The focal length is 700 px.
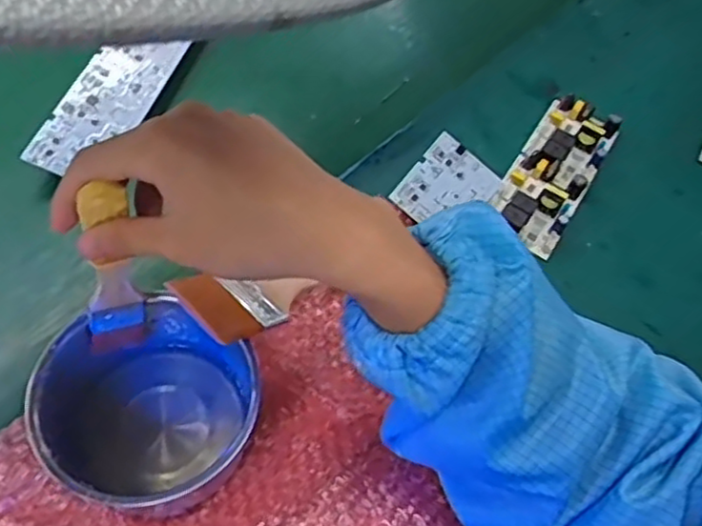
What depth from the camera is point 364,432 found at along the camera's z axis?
17.62 inches

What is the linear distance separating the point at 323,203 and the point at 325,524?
218 millimetres

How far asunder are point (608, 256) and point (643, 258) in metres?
0.029

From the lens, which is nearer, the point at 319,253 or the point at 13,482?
the point at 319,253

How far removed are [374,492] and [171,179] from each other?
0.782ft

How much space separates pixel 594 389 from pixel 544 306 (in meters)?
0.048

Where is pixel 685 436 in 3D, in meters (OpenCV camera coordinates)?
(0.171, 0.089, 0.357)

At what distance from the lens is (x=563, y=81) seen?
72.5 centimetres

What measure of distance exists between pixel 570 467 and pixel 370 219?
0.158 meters

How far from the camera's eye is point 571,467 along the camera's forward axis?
33.9 cm

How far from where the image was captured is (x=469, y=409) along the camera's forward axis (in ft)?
1.131

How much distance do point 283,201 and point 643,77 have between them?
1.810 ft

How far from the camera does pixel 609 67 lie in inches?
27.76

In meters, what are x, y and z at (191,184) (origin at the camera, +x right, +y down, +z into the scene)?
(-0.066, -0.033, 0.289)

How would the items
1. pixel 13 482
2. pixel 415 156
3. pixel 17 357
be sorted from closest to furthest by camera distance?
pixel 13 482, pixel 17 357, pixel 415 156

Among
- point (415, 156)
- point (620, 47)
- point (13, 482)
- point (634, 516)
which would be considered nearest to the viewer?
point (634, 516)

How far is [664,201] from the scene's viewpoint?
1.919ft

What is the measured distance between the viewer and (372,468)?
436 millimetres

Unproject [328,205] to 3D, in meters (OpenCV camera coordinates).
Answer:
(-0.009, -0.024, 0.292)

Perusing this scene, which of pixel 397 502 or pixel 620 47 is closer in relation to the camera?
pixel 397 502

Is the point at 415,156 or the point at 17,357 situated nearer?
the point at 17,357

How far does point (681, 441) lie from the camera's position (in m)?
0.355

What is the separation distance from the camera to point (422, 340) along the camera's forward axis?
31.3cm
